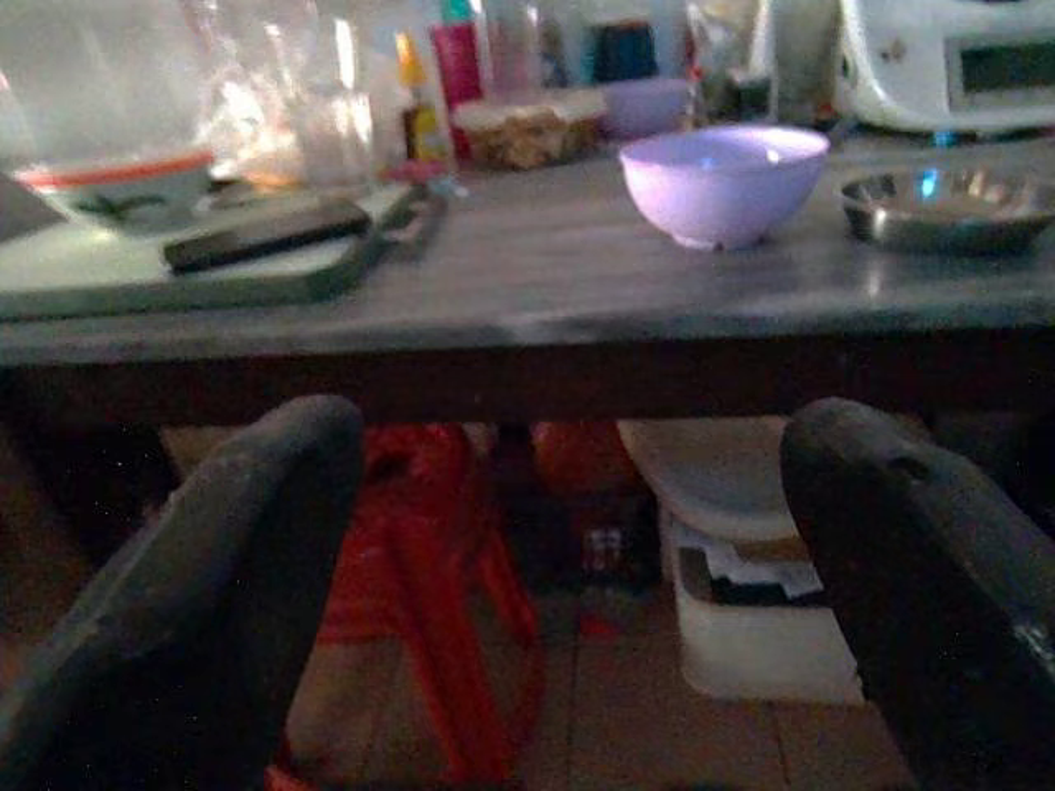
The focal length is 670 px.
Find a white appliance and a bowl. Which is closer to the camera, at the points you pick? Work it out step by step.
White appliance: pixel (920, 65), depth ≈ 65.7 cm
Bowl: pixel (716, 188), depth ≈ 40.1 cm
Compare the depths: 40.1 < 65.7
Closer: bowl
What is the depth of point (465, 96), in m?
0.75
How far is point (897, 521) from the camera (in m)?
0.07
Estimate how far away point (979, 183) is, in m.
0.46
